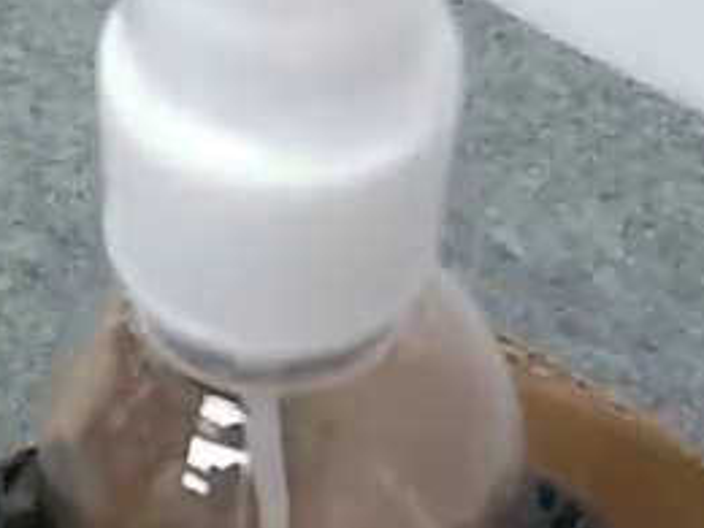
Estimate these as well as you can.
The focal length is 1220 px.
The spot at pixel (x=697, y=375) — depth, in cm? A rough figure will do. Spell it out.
Twenty-two centimetres.
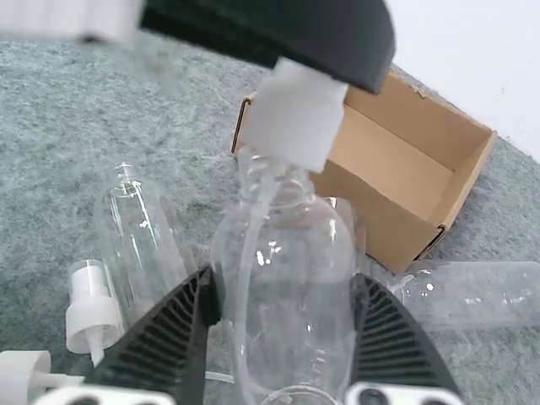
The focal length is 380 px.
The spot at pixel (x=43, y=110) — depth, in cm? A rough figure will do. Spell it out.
Twenty-six centimetres.
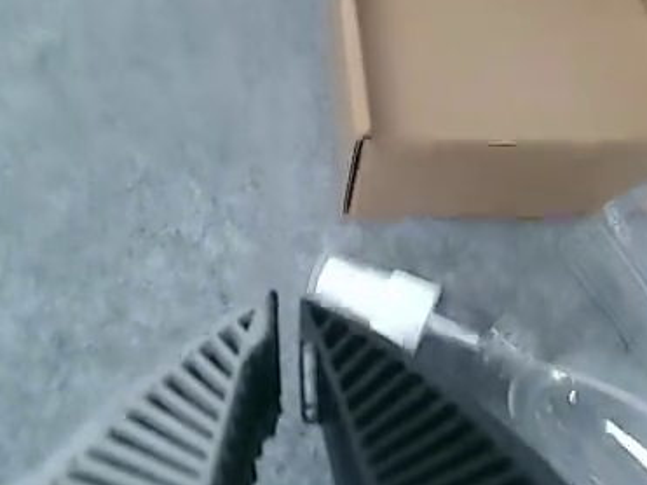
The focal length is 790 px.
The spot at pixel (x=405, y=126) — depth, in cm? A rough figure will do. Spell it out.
Thirty-three centimetres.
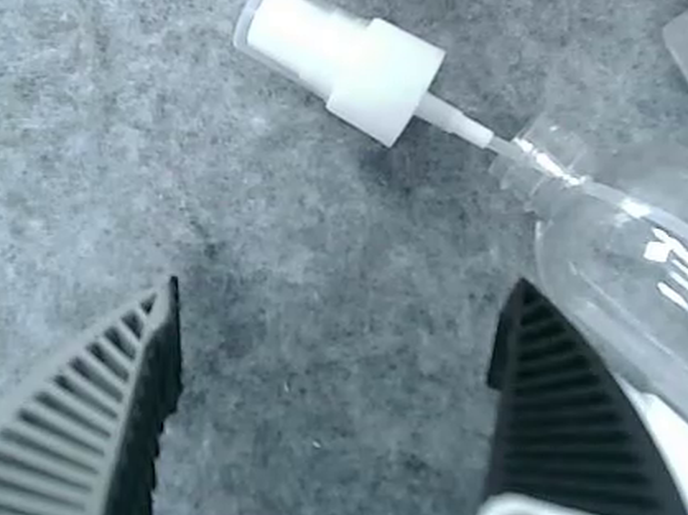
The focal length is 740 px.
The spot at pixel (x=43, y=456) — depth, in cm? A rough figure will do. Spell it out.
Ten centimetres.
